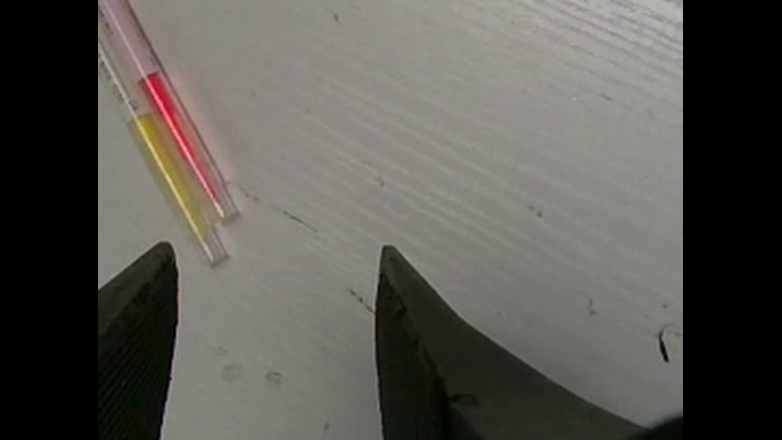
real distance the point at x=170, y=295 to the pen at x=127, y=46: 16 centimetres
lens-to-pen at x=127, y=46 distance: 27 centimetres
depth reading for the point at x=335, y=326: 27 centimetres
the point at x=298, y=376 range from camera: 27 centimetres
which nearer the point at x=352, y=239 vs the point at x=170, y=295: the point at x=170, y=295
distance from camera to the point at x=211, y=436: 28 centimetres
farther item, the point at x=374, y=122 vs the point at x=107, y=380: the point at x=374, y=122
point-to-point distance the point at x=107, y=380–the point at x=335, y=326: 17 centimetres
